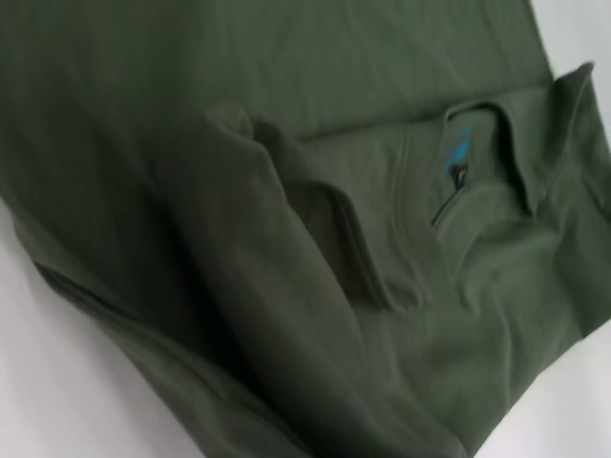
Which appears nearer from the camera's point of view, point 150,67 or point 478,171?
point 150,67

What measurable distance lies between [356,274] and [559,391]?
8.25 inches

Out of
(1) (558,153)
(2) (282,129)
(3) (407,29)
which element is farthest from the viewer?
(1) (558,153)

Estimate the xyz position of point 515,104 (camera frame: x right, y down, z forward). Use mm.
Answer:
(166, -99, 450)

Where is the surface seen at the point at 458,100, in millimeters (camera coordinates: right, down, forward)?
(111, -92, 407)

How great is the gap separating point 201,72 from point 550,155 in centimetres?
33.0

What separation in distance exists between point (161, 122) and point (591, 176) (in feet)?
1.332

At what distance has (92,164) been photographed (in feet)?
0.690

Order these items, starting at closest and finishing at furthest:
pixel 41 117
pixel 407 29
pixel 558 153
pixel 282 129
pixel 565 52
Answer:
pixel 41 117
pixel 282 129
pixel 407 29
pixel 558 153
pixel 565 52

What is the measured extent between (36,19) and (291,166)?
12.4cm

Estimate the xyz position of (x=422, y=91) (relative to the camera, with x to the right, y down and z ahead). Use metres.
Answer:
(0.080, -0.092, 0.377)

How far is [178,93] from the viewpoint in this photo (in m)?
0.239

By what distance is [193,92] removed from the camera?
0.802 ft

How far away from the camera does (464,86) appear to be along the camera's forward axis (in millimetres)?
419

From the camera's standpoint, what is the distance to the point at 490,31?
1.543 feet

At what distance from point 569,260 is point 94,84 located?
14.89 inches

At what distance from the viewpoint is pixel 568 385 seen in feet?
1.392

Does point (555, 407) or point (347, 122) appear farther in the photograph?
point (555, 407)

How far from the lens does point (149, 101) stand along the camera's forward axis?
23.0 centimetres

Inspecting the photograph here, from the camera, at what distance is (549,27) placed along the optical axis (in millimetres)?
584

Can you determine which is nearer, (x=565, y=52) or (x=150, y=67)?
(x=150, y=67)

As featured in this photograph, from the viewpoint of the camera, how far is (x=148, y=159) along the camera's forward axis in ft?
0.735
